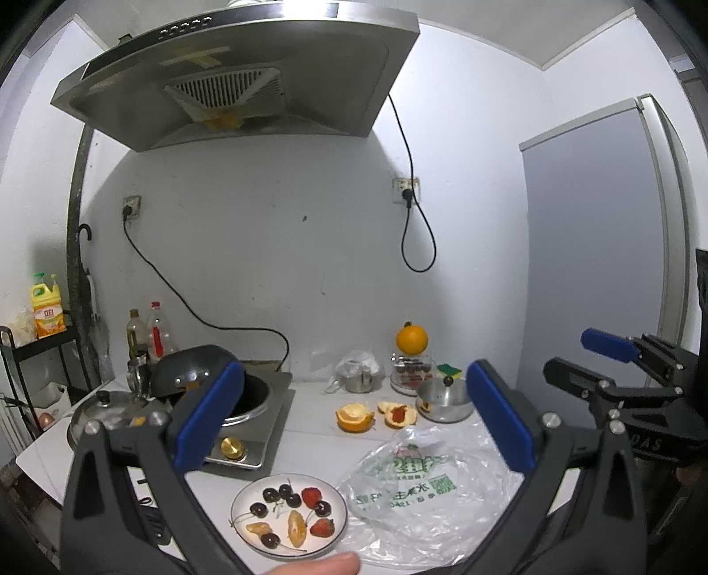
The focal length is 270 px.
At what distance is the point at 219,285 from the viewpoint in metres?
0.808

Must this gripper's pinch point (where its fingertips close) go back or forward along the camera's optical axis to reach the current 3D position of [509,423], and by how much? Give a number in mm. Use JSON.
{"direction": "back", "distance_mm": 57}

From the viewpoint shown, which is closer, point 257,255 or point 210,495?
point 210,495

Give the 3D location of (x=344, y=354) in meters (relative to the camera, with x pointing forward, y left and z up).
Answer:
(0.882, 0.023, -0.228)

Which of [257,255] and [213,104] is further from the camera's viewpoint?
[257,255]

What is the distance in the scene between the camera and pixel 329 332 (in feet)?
2.852

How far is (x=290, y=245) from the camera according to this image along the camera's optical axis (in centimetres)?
82.9

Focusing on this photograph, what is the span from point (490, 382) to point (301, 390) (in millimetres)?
799

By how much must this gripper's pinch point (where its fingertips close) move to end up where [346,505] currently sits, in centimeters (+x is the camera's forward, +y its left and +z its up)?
(19.3, 0.9, -31.3)

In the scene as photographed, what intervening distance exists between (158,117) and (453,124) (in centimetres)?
104.8

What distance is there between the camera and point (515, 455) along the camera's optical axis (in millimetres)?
65

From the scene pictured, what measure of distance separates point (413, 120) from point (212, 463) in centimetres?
117.9

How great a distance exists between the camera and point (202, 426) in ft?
0.241

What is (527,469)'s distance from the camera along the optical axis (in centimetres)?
5.6

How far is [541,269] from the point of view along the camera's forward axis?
26.32 inches

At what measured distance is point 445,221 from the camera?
2.911 feet

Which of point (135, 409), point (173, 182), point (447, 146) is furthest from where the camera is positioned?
point (447, 146)

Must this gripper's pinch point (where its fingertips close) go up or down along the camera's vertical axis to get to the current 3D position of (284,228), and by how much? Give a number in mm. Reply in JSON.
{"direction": "up", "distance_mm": 213}

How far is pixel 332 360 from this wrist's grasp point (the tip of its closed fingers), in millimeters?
778

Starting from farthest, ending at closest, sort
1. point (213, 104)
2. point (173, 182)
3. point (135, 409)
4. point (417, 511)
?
1. point (173, 182)
2. point (213, 104)
3. point (135, 409)
4. point (417, 511)

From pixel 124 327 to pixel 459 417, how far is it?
1174 mm

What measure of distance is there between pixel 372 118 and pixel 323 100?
15.0 centimetres

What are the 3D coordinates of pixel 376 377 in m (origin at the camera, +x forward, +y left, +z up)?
(0.848, -0.081, -0.300)

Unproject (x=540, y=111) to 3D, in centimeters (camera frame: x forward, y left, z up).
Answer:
(90.6, -96.0, 88.4)

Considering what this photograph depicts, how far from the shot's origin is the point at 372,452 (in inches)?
16.94

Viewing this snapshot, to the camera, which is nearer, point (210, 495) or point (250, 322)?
point (210, 495)

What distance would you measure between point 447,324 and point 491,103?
0.976m
